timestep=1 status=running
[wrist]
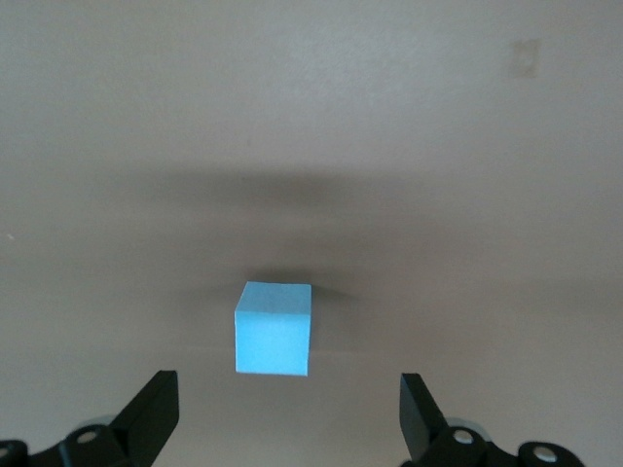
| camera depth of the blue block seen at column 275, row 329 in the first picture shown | 29.9 cm |
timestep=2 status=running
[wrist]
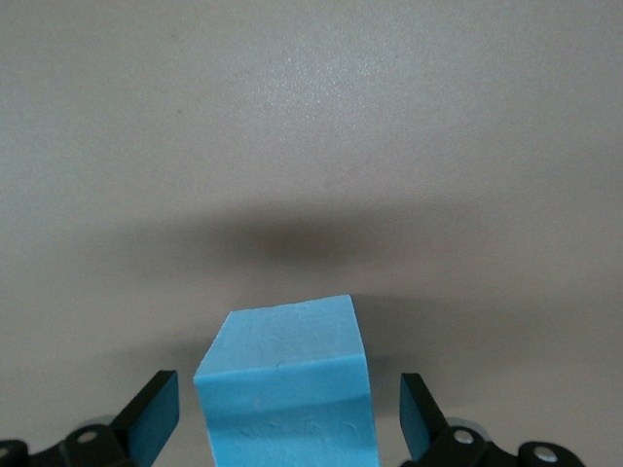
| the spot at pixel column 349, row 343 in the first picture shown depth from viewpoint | 37.7 cm |
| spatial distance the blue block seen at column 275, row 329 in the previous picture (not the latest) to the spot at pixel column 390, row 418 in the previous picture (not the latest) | 20.0 cm |
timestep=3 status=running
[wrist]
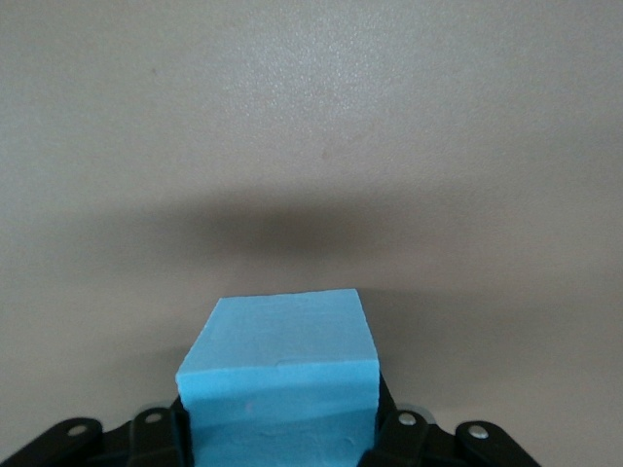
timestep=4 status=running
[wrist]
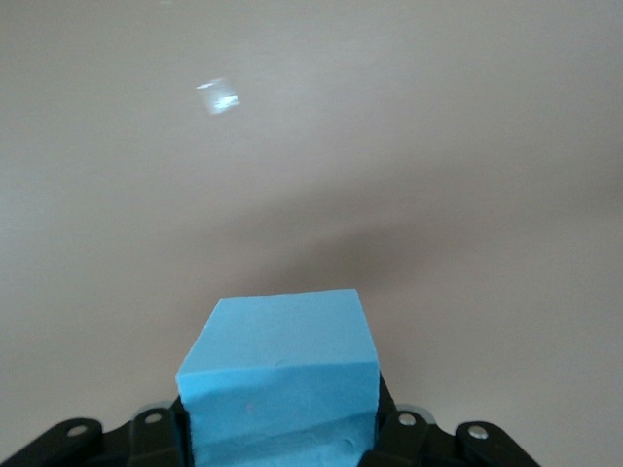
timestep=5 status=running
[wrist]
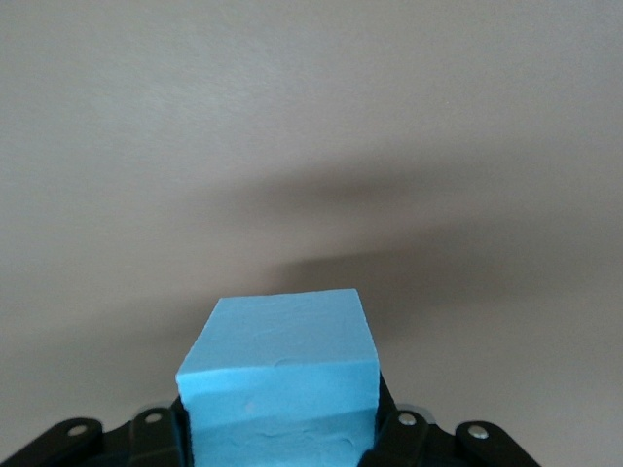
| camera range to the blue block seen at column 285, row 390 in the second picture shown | 12.3 cm |
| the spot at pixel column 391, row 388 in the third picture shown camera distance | 17.4 cm |
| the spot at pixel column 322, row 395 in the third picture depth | 11.2 cm |
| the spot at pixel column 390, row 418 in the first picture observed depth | 40.7 cm |
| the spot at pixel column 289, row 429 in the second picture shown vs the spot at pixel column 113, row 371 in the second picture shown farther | the spot at pixel column 113, row 371 in the second picture shown |
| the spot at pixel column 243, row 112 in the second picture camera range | 15.9 cm |
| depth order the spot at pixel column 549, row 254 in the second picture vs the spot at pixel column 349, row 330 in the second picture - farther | the spot at pixel column 549, row 254 in the second picture |
